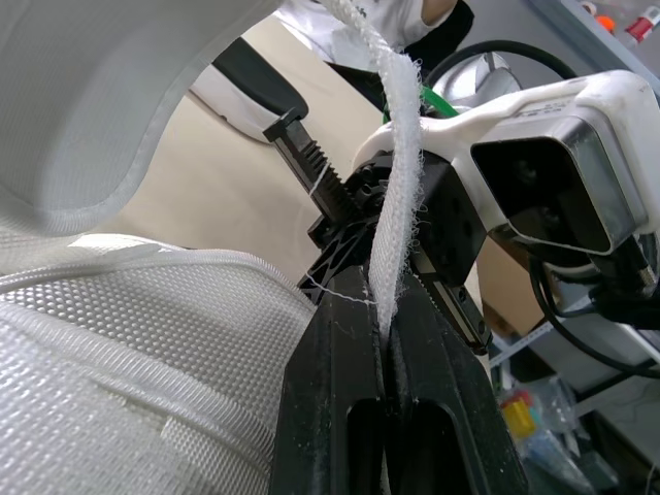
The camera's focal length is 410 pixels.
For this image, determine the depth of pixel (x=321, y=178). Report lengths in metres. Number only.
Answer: 0.143
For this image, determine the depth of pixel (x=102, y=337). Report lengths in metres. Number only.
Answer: 0.079
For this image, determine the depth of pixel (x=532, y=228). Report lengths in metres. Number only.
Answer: 0.138
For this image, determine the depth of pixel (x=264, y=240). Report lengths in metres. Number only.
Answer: 0.217
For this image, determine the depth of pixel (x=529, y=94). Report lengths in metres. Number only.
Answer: 0.130
